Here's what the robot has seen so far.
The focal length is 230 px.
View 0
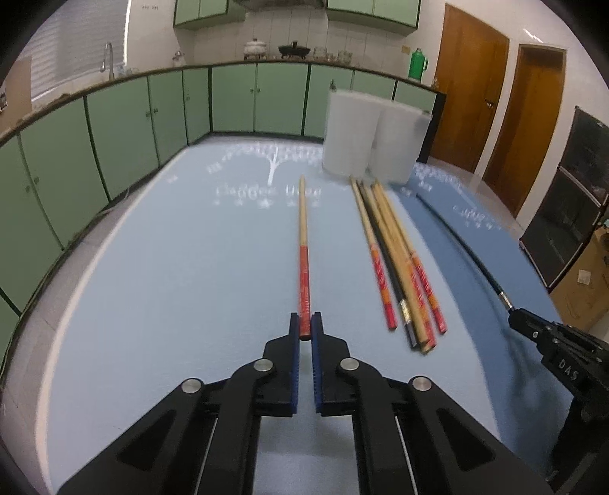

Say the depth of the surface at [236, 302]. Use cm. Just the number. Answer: 16.5
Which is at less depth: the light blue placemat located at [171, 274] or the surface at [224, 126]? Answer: light blue placemat located at [171, 274]
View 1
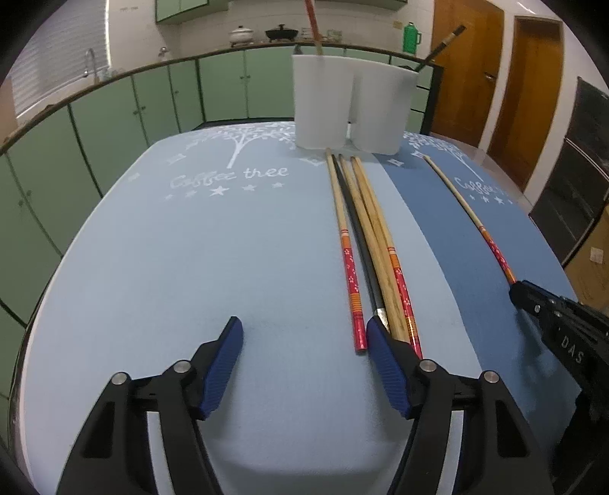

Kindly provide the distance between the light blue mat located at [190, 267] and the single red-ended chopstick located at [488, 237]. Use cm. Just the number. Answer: 26.0
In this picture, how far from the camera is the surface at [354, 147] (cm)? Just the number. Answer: 28.2
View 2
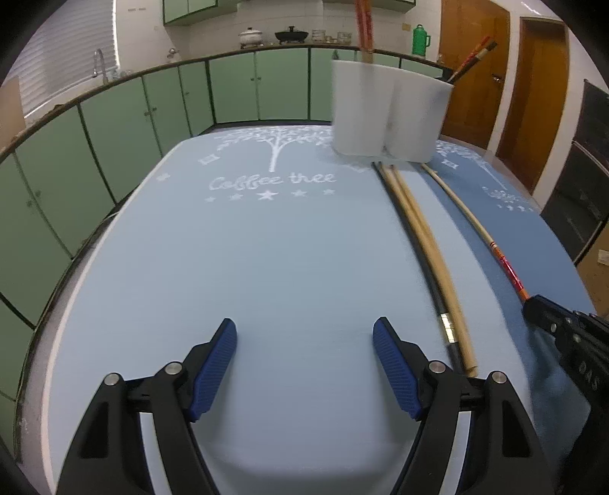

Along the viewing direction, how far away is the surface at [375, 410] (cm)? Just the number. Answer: 9.6
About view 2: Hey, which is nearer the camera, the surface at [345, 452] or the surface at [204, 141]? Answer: surface at [345, 452]
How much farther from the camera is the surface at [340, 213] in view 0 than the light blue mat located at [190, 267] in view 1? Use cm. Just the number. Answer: 11.0
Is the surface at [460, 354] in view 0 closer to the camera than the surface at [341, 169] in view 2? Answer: yes
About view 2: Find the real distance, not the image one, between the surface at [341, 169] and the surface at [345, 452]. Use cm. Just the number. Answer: 25.5
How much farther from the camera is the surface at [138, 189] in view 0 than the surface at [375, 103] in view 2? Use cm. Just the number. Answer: 100.8
